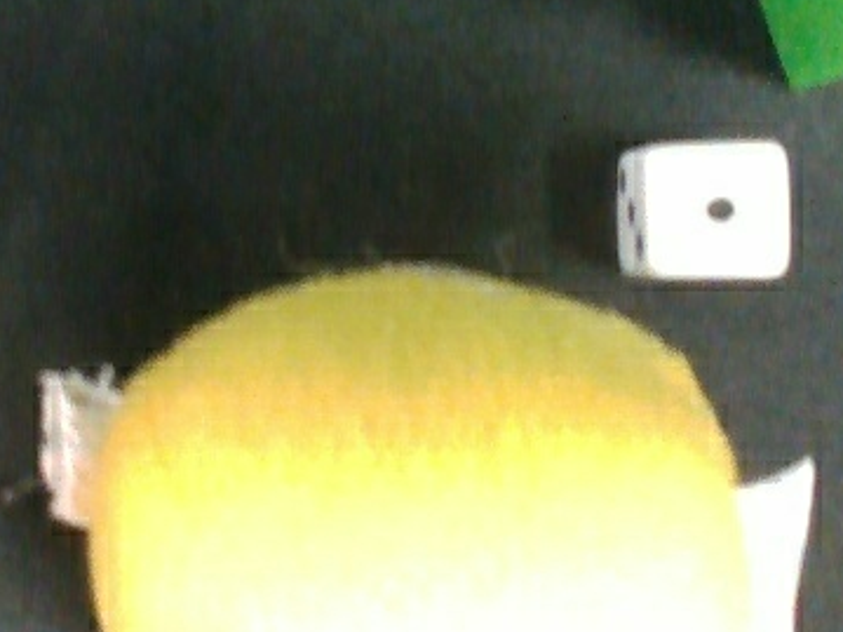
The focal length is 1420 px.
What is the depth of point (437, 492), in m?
0.126
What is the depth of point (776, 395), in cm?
18.3
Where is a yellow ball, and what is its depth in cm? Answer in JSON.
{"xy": [428, 532], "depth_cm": 12.4}
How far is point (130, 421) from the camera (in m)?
0.142
